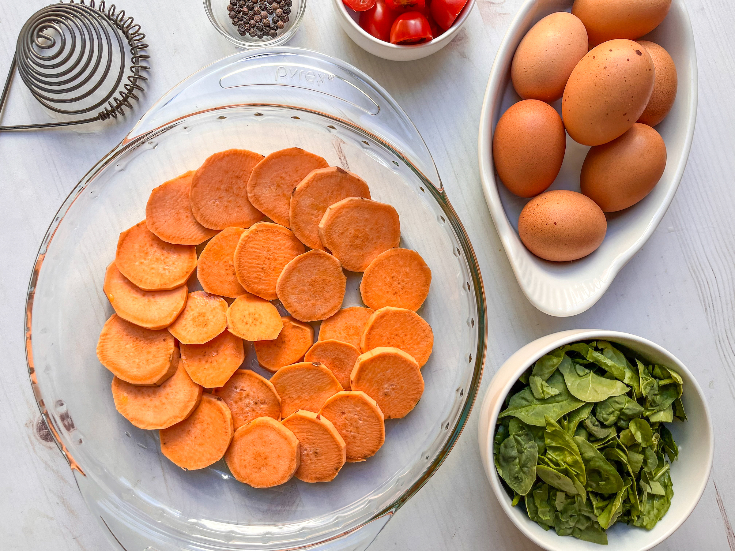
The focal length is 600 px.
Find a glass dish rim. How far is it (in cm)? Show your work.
Position in the image: (388, 146)
Endpoints: (46, 238), (484, 344)
Span in pixels = sqrt((484 - 46)^2 + (344 - 238)^2) = 451 px
Actual span ≈ 24.4 cm
Depth = focal length * actual span / span in pixels = 600 * 24.4 / 451 = 32.5 cm
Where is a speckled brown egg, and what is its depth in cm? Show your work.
Position in the image: (607, 92)
Endpoints: (575, 140), (638, 44)
Span in pixels = sqrt((638 - 575)^2 + (140 - 44)^2) = 115 px
Actual span ≈ 5.7 cm
Depth = focal length * actual span / span in pixels = 600 * 5.7 / 115 = 29.7 cm
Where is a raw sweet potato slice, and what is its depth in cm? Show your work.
Position in the image: (157, 400)
Endpoints: (114, 406), (201, 395)
Span in pixels = sqrt((201 - 114)^2 + (406 - 395)^2) = 88 px
Actual span ≈ 4.8 cm
Depth = focal length * actual span / span in pixels = 600 * 4.8 / 88 = 32.7 cm
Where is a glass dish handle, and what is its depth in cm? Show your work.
Position in the image: (295, 91)
Endpoints: (174, 87), (410, 120)
Span in pixels = sqrt((410 - 174)^2 + (120 - 87)^2) = 238 px
Actual span ≈ 13.6 cm
Depth = focal length * actual span / span in pixels = 600 * 13.6 / 238 = 34.3 cm
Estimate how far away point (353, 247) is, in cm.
32.9
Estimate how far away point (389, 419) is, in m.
0.336
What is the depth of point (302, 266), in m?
0.326
